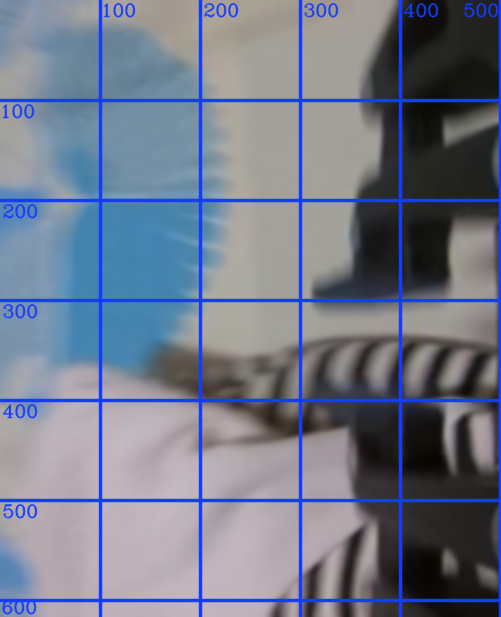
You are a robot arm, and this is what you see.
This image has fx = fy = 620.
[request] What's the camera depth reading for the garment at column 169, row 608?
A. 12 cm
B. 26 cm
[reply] B. 26 cm
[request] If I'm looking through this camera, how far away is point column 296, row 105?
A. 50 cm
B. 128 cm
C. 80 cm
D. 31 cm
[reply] D. 31 cm
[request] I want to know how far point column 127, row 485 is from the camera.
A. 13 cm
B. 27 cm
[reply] B. 27 cm
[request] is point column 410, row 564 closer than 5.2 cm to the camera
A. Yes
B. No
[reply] B. No
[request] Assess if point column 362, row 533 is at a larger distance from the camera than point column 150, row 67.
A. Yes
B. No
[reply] B. No
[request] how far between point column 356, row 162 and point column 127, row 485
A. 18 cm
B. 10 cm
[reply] A. 18 cm
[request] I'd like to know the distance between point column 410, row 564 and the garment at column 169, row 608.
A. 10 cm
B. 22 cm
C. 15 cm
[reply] B. 22 cm
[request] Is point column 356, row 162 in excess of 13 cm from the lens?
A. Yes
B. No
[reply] A. Yes
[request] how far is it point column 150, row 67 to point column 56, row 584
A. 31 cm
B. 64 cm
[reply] A. 31 cm
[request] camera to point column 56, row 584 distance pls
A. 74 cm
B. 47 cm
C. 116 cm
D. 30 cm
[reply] D. 30 cm
